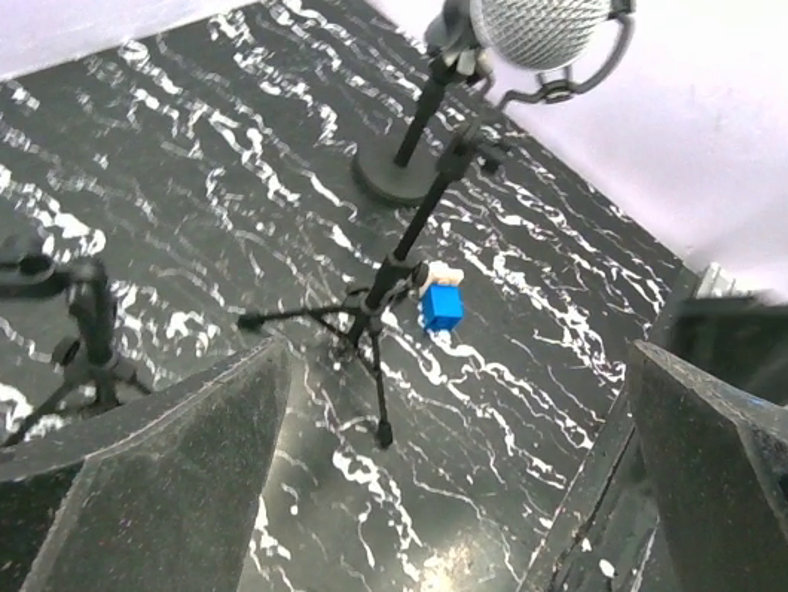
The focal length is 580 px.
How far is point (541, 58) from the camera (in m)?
0.423
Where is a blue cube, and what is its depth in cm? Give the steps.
Pixel: (440, 304)
Opposite edges: (442, 286), (442, 329)
Span in the image = 329 - 286 = 43 px
Actual span ≈ 4.6 cm
Distance = focal length × actual span / span in the image = 580 × 4.6 / 43 = 62.0 cm
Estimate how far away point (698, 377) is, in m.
0.116
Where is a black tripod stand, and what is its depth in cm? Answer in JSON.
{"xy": [86, 359], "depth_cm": 38.4}
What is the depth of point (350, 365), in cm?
56.7
